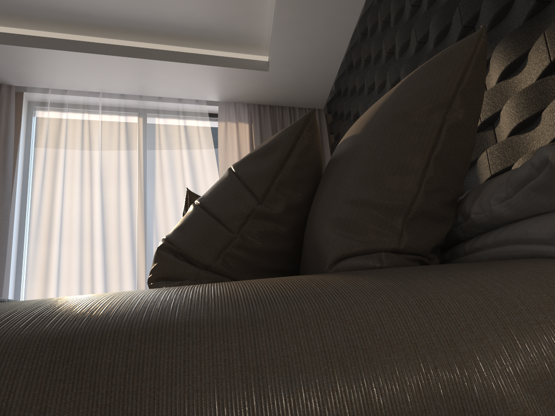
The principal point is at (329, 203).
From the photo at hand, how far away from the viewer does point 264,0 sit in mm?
3165

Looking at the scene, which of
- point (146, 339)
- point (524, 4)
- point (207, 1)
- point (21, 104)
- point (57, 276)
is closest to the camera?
point (146, 339)

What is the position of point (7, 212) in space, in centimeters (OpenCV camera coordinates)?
(-222, 6, 329)

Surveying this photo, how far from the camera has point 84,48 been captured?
128 inches

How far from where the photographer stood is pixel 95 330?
1.36 feet

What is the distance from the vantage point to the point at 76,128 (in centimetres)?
365

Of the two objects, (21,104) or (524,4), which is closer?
(524,4)

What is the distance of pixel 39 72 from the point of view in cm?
341

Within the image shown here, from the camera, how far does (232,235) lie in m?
1.05

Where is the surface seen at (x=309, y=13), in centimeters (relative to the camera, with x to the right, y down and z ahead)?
(-13, -122, 306)

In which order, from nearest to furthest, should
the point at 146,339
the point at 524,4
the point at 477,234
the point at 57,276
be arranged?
the point at 146,339, the point at 477,234, the point at 524,4, the point at 57,276

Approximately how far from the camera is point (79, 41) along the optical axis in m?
3.25

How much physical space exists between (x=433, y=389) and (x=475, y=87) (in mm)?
715

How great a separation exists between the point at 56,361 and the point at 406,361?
0.29 m

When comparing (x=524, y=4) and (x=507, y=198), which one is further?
(x=524, y=4)

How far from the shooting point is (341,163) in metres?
0.99

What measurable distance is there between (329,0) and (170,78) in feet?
4.69

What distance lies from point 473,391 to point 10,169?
3.83 m

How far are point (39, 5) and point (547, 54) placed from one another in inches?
121

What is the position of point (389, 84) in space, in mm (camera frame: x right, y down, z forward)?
(330, -660, 2643)

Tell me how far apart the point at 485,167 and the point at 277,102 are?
2798 mm

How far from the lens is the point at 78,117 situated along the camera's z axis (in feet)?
12.1

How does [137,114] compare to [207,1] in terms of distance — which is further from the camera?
[137,114]
